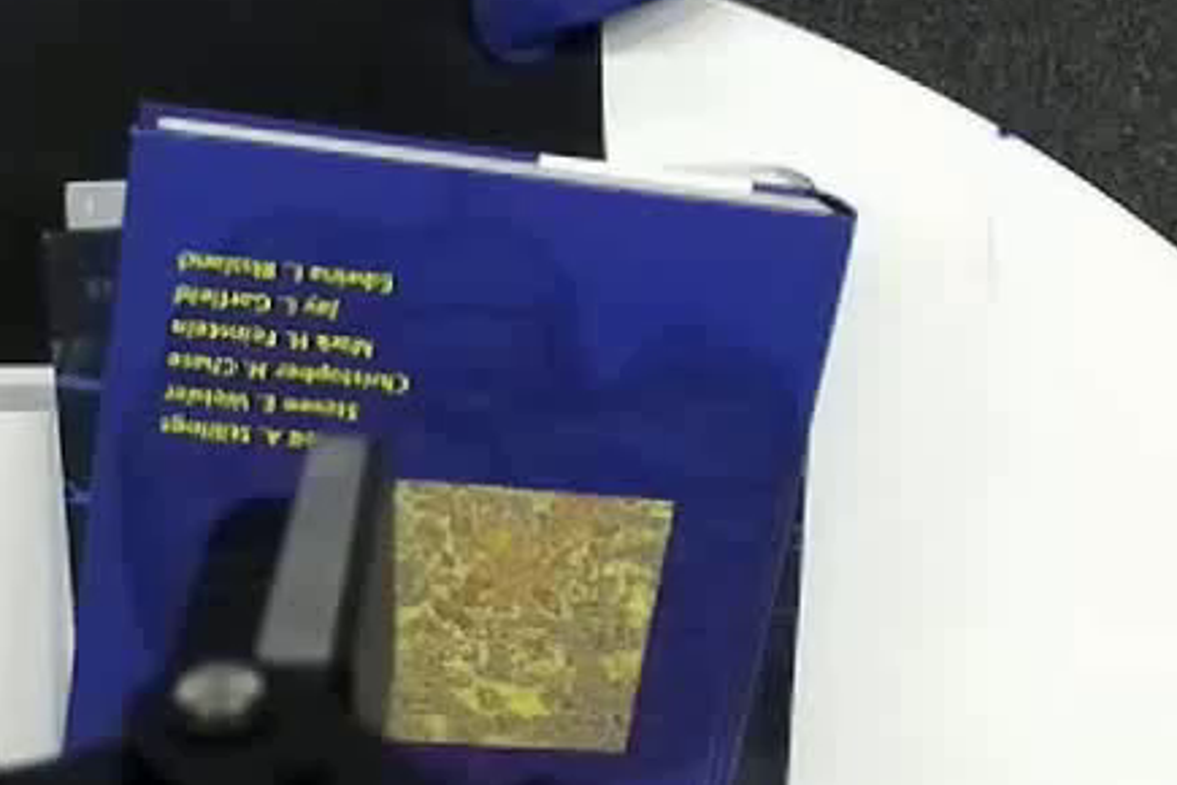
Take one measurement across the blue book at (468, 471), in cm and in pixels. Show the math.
Actual size ≈ 18.3 cm
Edges: (101, 399), (789, 534)
Size in the image = √((789 − 101)² + (534 − 399)²) = 701 px
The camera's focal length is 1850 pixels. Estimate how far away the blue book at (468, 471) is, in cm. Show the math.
Depth = focal length × actual size / size in the image = 1850 × 18.3 / 701 = 48.3 cm
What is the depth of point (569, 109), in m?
0.535
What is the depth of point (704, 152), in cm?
54.7
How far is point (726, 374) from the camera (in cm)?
47.8
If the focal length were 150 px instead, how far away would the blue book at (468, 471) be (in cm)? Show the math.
Depth = focal length × actual size / size in the image = 150 × 18.3 / 701 = 3.9 cm
